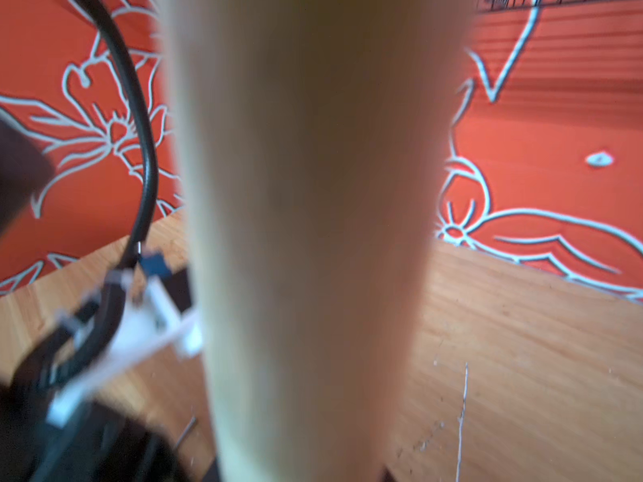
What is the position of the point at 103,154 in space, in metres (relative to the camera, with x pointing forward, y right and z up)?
(0.438, -0.386, 0.142)

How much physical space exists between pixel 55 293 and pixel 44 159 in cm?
39.1

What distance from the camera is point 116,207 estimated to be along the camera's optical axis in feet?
1.576

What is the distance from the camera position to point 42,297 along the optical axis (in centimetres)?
34.7

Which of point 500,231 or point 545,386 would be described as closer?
point 545,386

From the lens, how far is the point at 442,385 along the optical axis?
26.7cm

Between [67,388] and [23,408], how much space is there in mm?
14

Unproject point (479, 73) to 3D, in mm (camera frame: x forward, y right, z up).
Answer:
(354, 195, 196)

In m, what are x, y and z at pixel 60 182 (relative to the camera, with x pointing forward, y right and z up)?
(0.400, -0.428, 0.089)

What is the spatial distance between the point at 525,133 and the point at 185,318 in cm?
42.3

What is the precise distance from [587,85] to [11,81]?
0.709m

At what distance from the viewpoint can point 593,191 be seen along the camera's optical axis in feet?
1.147

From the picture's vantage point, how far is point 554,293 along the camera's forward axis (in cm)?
35.8

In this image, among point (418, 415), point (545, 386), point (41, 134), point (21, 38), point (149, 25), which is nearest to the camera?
point (418, 415)

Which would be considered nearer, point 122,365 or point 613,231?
point 122,365

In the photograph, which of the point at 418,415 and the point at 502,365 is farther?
the point at 502,365

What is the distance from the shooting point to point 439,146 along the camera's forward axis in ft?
0.243

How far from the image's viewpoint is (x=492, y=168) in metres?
0.395

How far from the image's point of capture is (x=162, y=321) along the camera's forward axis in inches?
5.53

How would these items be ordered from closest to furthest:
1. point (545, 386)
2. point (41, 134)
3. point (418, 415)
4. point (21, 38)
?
point (418, 415) → point (545, 386) → point (21, 38) → point (41, 134)

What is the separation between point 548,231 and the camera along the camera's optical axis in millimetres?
392

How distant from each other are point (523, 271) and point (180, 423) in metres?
0.439

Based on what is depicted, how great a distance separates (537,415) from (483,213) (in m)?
0.256
